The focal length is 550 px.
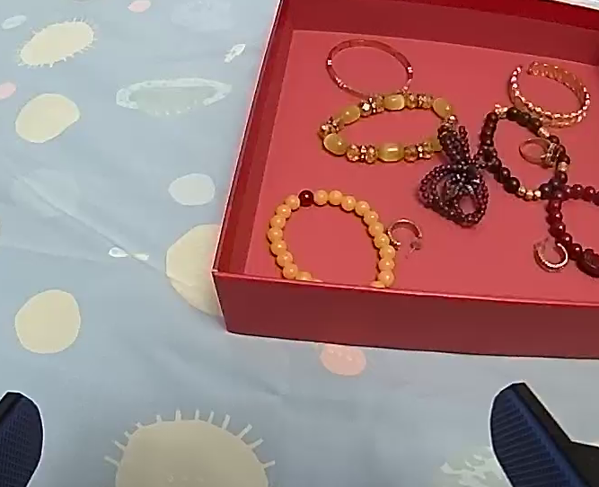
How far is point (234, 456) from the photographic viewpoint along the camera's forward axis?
0.675 ft

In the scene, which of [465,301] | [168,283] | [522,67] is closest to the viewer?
[465,301]

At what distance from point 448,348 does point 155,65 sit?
0.862 feet

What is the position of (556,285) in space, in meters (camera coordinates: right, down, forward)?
(0.127, 0.021, 0.251)

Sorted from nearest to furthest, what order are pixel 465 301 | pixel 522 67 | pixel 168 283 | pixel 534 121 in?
pixel 465 301 → pixel 168 283 → pixel 534 121 → pixel 522 67

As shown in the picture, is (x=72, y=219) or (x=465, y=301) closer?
(x=465, y=301)

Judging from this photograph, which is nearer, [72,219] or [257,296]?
[257,296]

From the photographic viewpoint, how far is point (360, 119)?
317mm

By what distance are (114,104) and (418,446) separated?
26.5 centimetres

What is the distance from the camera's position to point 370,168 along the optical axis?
0.295 metres

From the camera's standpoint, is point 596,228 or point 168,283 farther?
point 596,228

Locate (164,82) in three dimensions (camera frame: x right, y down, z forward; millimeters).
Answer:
(-87, -105, 340)

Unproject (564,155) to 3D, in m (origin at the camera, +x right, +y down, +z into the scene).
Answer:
(0.156, -0.050, 0.295)

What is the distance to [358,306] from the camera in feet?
0.674

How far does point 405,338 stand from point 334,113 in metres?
0.153

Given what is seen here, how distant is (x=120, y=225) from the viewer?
0.272 m

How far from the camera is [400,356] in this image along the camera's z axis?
0.231 metres

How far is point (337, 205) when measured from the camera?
0.910ft

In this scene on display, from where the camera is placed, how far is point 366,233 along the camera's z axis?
0.880ft

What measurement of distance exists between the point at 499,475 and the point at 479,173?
0.510 ft

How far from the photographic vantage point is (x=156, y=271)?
25.5 cm

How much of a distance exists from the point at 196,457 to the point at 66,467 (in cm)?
5.5
